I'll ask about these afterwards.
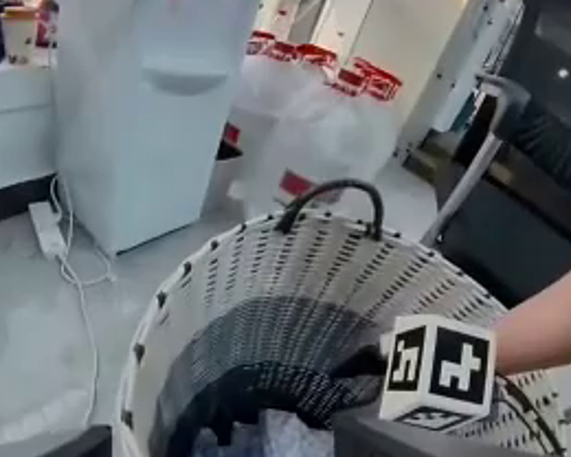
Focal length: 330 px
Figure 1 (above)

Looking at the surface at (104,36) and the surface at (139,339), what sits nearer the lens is the surface at (139,339).
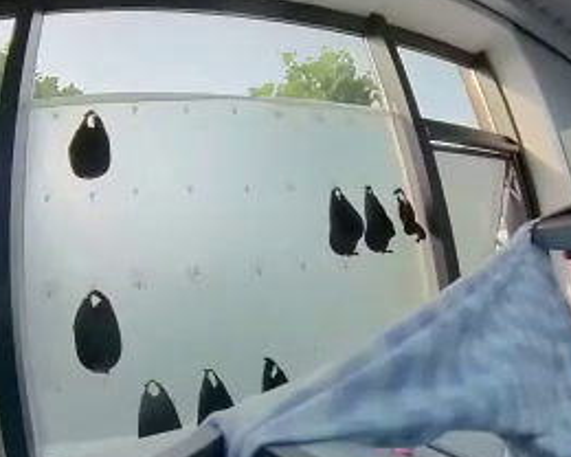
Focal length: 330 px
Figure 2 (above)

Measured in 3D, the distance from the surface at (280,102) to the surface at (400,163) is 0.620 meters.
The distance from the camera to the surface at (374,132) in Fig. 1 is 0.881 meters.
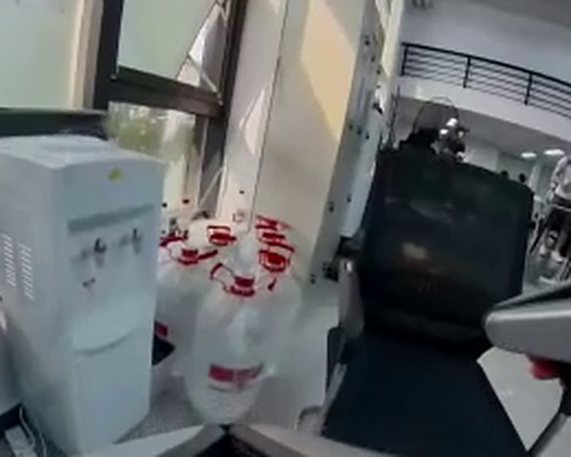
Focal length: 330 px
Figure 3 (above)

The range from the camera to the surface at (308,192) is 1.784 meters.
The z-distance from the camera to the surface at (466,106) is 6.272 meters.
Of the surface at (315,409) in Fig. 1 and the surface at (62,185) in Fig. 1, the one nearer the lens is the surface at (315,409) in Fig. 1.
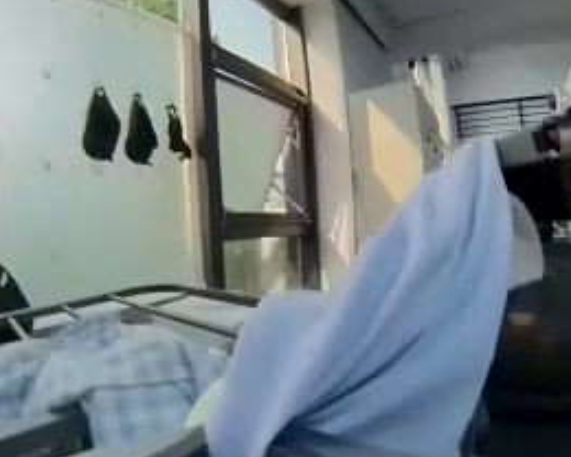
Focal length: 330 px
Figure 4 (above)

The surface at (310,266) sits 2.146 meters from the camera.
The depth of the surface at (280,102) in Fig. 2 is 1.362 meters.
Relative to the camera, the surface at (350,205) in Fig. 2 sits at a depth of 1.367 meters.
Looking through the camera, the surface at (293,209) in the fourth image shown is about 2.131 meters away.
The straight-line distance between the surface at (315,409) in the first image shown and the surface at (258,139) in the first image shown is 0.729 meters.
